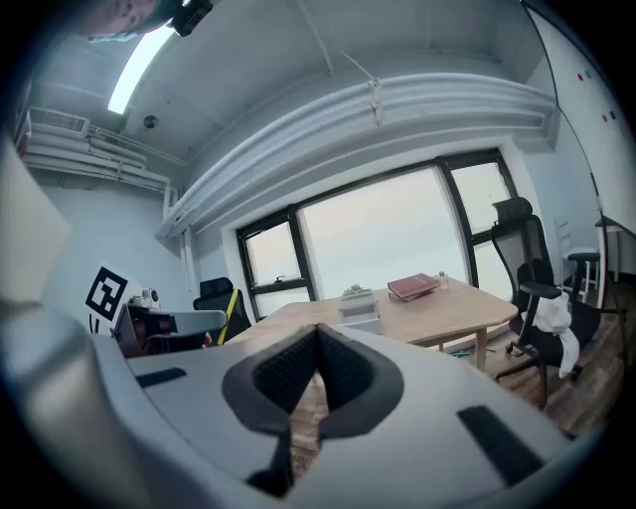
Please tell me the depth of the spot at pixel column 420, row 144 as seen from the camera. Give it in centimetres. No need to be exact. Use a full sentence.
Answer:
The estimated depth of the spot at pixel column 420, row 144 from the camera is 96 cm.
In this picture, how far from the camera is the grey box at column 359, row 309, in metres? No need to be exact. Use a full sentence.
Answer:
In camera coordinates, the grey box at column 359, row 309 has a depth of 0.70 m.
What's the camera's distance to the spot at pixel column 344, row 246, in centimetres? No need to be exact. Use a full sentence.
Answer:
From where the picture was taken, the spot at pixel column 344, row 246 is about 155 cm away.
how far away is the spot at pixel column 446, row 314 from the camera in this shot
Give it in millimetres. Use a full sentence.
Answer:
Seen from the camera, the spot at pixel column 446, row 314 lies at a depth of 466 mm.
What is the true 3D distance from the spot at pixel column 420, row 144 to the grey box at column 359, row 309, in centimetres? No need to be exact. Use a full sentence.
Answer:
The spot at pixel column 420, row 144 and the grey box at column 359, row 309 sit about 140 cm from each other.
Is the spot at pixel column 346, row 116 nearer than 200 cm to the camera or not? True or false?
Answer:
true
